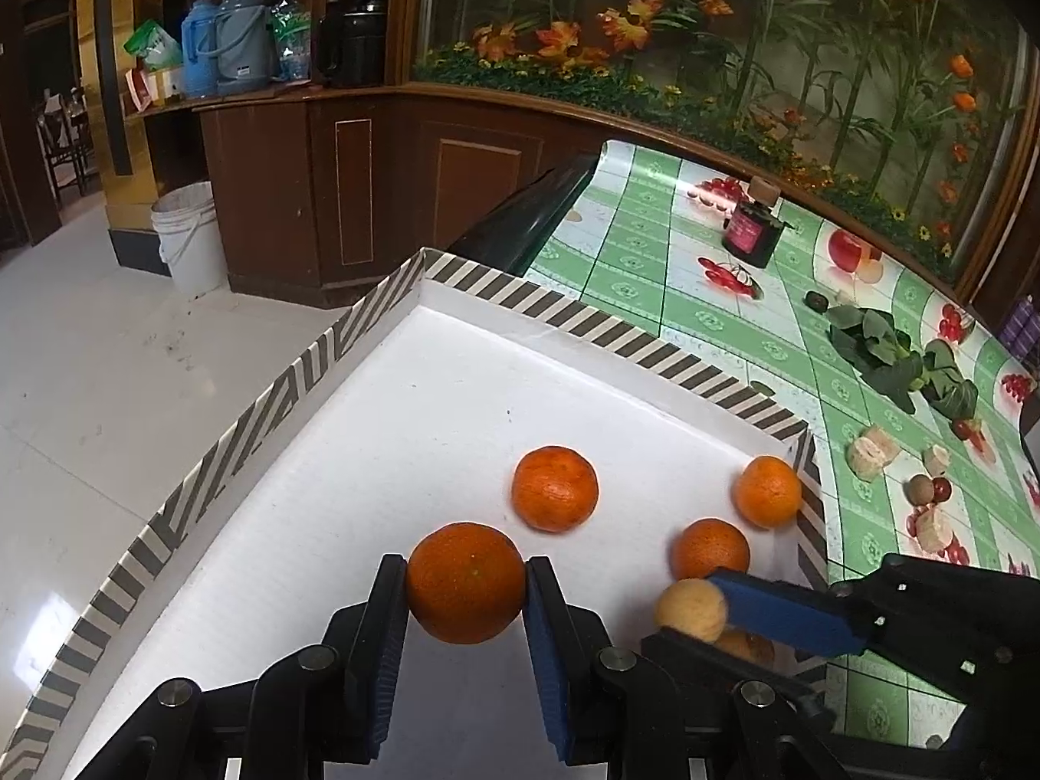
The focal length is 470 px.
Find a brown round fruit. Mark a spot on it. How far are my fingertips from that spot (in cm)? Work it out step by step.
Where the fingertips would meet: at (463, 583), depth ~ 13.1 cm
Brown round fruit: at (467, 572), depth ~ 10.6 cm
Ahead = object depth - fingertip depth = 10.6 - 13.1 = -2.5 cm
Right of the fingertips ~ 0.1 cm
Down from the fingertips ~ -0.9 cm
Total distance = sqrt(ahead**2 + right**2 + down**2) = sqrt((-2.5)**2 + 0.1**2 + (-0.9)**2) = 2.7 cm
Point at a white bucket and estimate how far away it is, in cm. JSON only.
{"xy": [185, 219], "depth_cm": 126.9}
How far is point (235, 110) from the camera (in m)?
0.941
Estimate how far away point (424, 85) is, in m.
0.963
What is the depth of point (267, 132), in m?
0.994
